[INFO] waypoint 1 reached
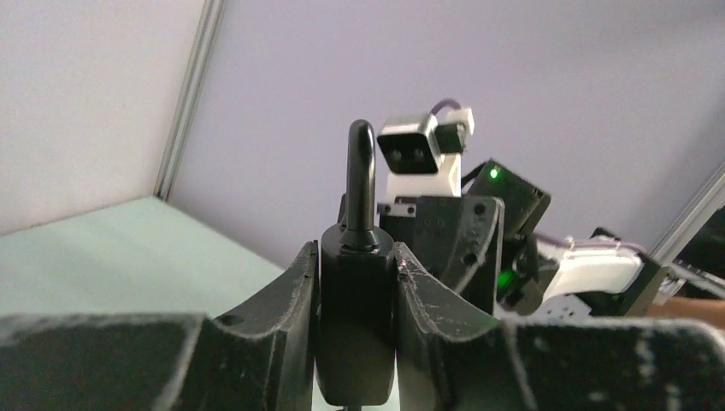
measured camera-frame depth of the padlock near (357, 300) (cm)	10.9
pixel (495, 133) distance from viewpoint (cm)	72.1
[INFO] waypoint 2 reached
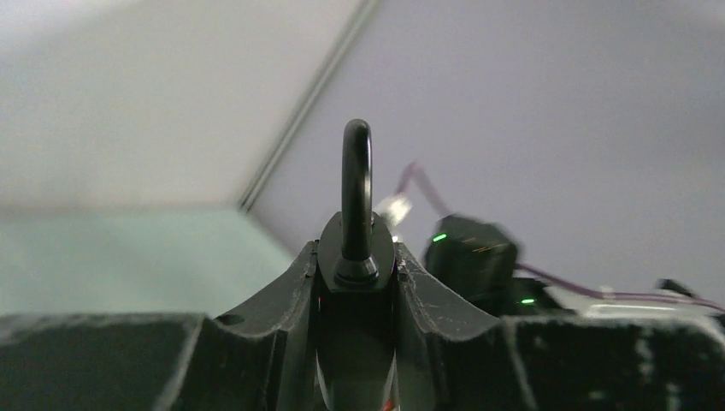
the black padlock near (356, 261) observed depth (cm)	10.8
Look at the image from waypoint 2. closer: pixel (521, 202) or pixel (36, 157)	pixel (36, 157)
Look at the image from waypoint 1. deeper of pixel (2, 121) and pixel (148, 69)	pixel (148, 69)
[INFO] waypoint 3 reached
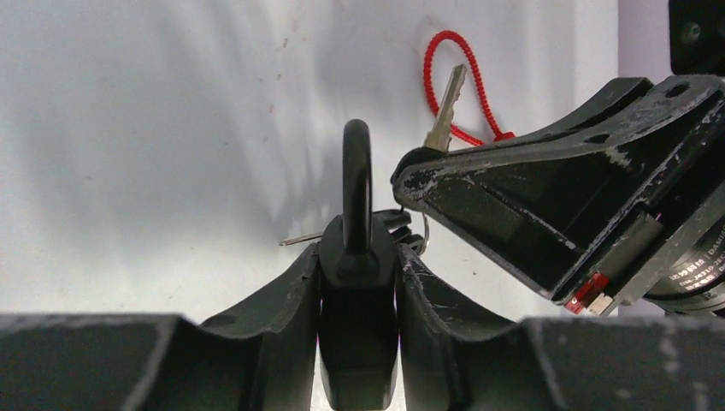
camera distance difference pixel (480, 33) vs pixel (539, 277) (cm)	13.9
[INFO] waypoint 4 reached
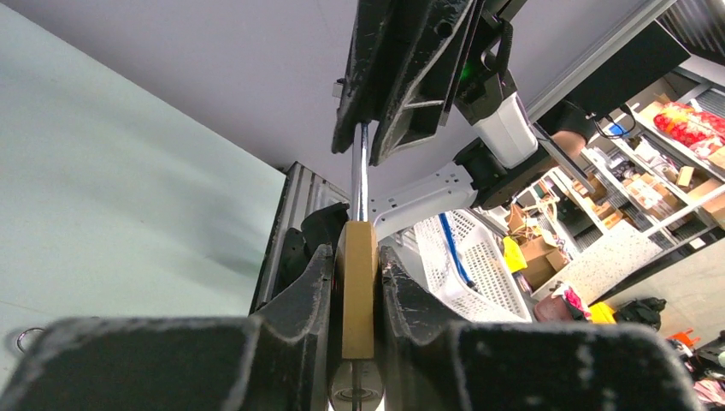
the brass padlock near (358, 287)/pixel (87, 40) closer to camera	brass padlock near (358, 287)
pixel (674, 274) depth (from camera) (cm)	341.9
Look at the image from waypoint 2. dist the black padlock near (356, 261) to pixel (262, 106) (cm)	78.5
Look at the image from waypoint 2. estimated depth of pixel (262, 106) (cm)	82.0
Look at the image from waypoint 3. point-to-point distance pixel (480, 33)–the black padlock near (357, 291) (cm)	25.9
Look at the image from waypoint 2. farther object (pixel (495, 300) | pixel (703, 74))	pixel (703, 74)
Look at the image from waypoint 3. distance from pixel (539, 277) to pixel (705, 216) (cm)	6.1
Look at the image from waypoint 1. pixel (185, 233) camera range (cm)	80.9
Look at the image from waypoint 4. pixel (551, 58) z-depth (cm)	68.5
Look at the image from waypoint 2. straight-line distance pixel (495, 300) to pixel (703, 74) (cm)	67.1
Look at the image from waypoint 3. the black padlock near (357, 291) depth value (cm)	10.8
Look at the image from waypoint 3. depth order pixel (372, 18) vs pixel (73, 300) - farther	pixel (372, 18)
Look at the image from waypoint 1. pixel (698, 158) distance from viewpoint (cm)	64.8
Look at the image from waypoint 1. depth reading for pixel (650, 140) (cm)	65.9
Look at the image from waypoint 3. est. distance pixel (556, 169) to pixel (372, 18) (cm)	13.1
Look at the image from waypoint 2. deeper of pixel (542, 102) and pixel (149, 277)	pixel (542, 102)
